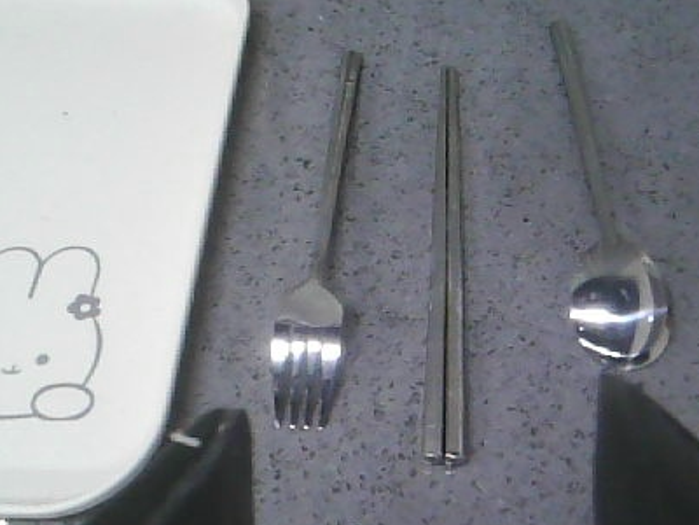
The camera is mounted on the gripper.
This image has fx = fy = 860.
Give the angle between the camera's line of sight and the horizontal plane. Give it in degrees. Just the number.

56

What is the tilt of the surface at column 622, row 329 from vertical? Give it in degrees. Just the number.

86

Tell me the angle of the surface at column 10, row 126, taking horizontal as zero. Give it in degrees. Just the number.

0

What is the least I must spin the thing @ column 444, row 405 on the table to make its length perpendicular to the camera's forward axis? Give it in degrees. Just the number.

85

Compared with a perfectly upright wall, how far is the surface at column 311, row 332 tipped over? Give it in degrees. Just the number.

84

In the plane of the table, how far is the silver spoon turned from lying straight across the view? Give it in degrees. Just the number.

85

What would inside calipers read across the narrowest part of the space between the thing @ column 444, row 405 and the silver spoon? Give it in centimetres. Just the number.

4.0

